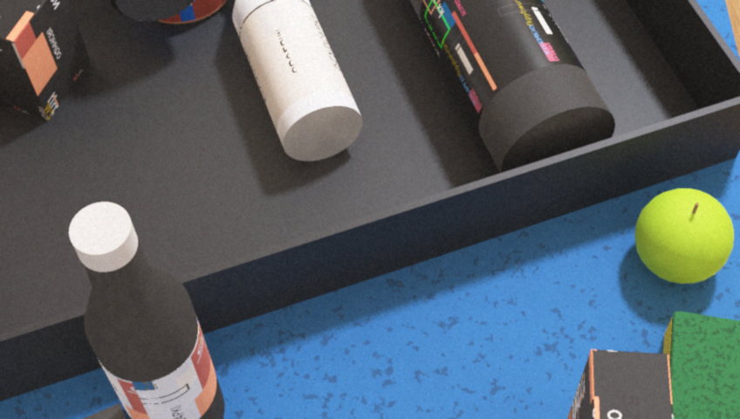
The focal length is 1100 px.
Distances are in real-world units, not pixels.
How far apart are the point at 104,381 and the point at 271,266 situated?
0.141 m

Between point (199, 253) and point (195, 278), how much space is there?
0.095 metres

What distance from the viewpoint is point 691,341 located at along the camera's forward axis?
0.714 meters

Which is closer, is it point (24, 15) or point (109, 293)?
point (109, 293)

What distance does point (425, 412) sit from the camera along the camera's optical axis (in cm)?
72.6

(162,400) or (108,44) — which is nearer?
(162,400)

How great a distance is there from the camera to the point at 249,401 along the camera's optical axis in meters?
0.733

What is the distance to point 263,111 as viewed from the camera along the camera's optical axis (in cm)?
86.0

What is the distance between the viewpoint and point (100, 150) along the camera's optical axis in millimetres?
843

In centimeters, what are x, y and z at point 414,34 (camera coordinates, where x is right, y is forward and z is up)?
(3.7, 89.9, 14.3)

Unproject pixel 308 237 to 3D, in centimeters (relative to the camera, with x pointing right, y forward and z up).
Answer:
(-4.0, 71.3, -1.8)

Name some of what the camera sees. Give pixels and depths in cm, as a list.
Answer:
- bottle [142,323]: 58.2 cm

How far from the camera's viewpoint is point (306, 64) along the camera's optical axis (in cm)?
80.5

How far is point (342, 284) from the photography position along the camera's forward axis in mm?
773

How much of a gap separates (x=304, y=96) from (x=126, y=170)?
15.3 centimetres

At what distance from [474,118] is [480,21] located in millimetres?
70

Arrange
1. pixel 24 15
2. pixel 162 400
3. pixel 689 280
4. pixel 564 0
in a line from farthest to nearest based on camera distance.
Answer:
1. pixel 564 0
2. pixel 24 15
3. pixel 689 280
4. pixel 162 400

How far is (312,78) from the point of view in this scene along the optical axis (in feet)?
2.617
